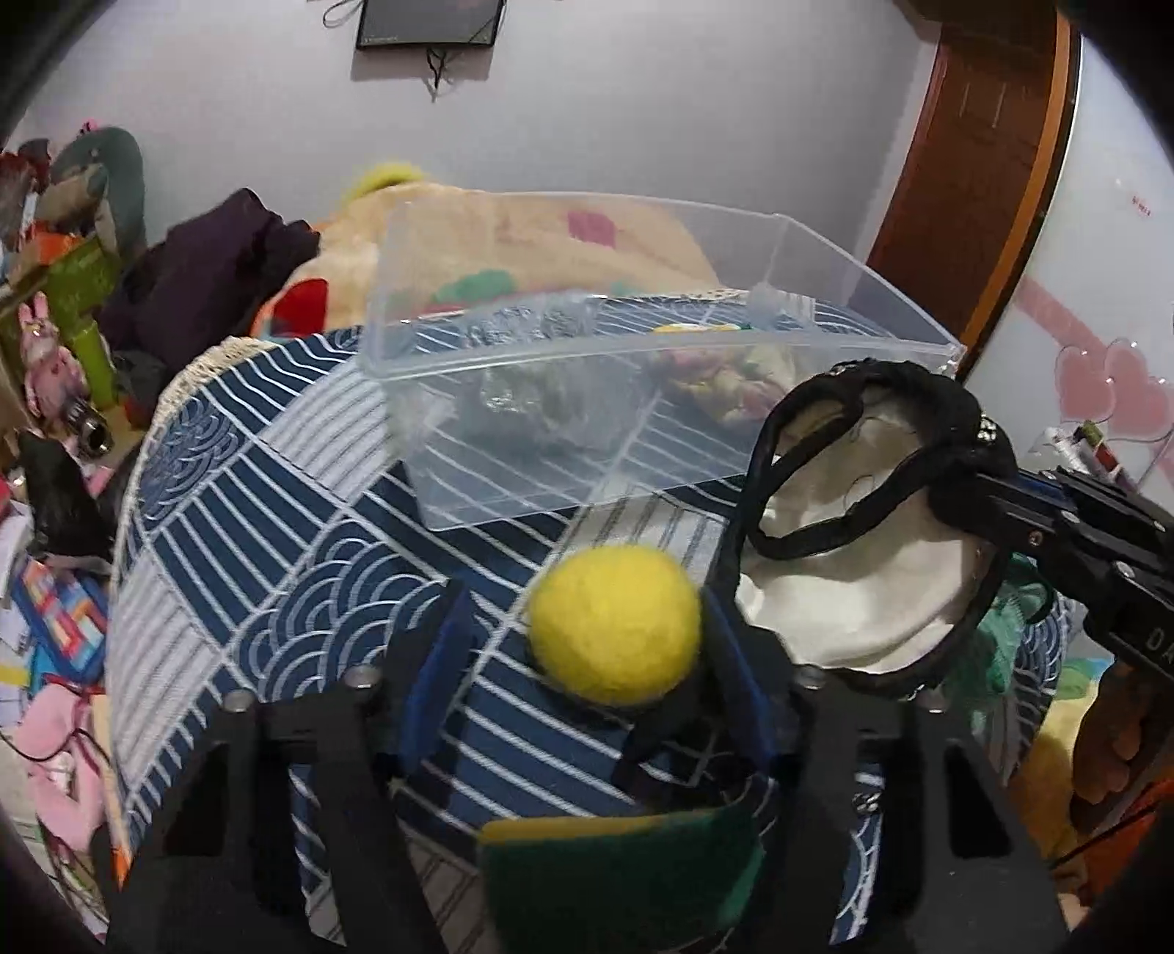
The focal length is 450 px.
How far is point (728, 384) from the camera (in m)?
0.133
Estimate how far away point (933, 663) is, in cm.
8.8
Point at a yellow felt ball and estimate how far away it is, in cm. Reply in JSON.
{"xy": [613, 614], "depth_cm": 10.4}
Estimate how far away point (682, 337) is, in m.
0.116
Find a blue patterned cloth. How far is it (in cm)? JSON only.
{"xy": [275, 555], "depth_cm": 13.3}
